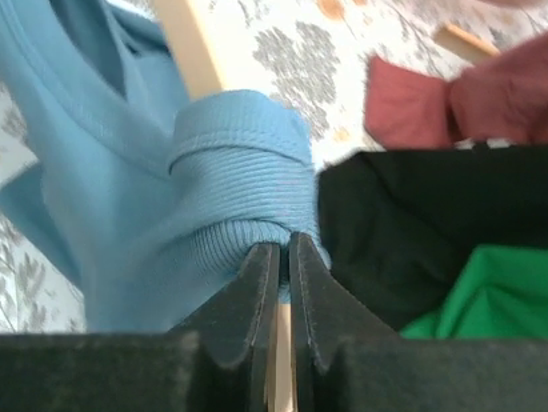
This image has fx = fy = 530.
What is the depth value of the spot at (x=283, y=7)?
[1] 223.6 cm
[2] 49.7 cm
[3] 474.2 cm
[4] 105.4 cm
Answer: [2]
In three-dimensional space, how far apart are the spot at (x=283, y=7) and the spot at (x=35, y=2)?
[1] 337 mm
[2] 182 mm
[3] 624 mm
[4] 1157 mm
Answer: [1]
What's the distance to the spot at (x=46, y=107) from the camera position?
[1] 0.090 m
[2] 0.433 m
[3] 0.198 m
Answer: [3]
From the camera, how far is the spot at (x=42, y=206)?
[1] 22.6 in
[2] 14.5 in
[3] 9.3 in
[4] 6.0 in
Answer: [2]
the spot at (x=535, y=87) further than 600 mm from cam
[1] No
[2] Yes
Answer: [1]
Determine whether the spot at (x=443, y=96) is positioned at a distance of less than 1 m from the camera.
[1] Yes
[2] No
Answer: [1]
